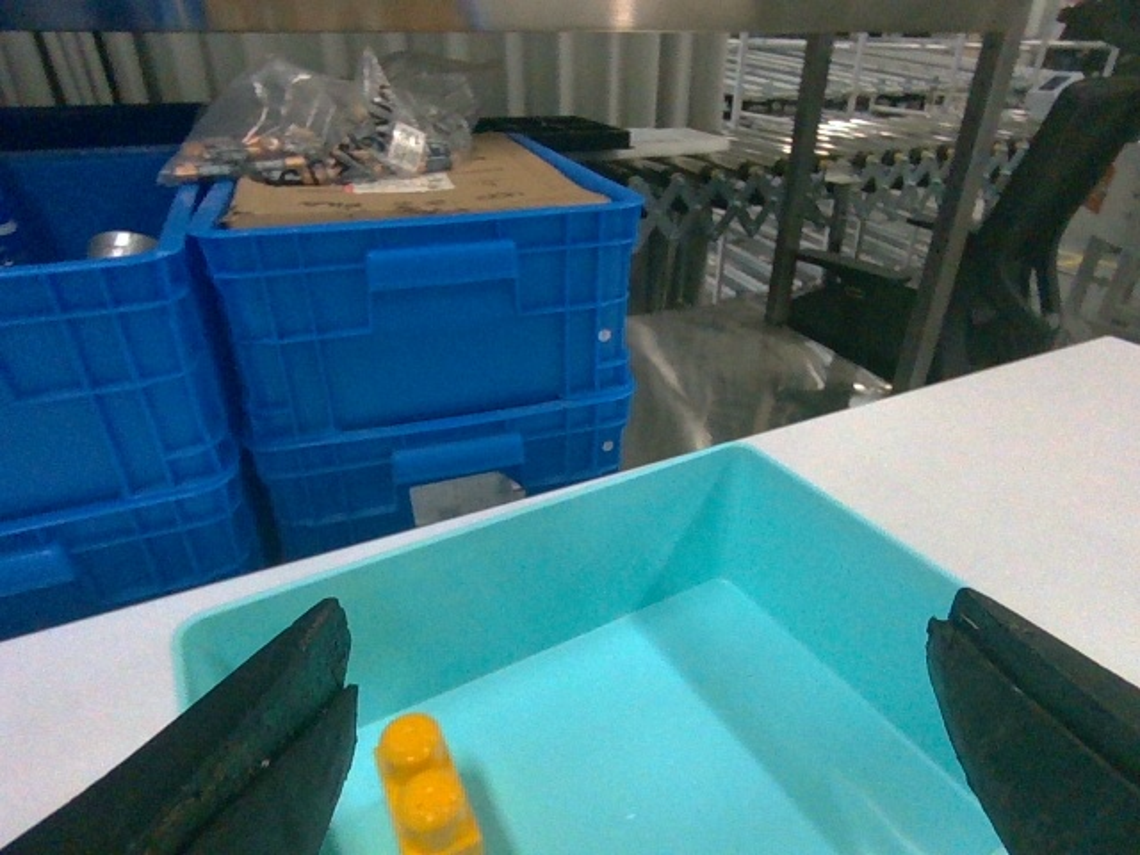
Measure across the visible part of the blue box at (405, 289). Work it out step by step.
Physical span: about 29.6 cm
Edges: (227, 316), (629, 257)
Apparent span = sqrt((629 - 227)^2 + (316 - 257)^2) = 406 px
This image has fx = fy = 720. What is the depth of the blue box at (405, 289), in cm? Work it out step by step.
Distance from the camera = focal length * physical span / apparent span = 720 * 29.6 / 406 = 52.5 cm
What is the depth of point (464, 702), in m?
0.39
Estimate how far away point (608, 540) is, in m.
0.41
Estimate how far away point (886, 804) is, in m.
0.34
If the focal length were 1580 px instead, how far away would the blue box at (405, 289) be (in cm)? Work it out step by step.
Distance from the camera = focal length * physical span / apparent span = 1580 * 29.6 / 406 = 115.2 cm
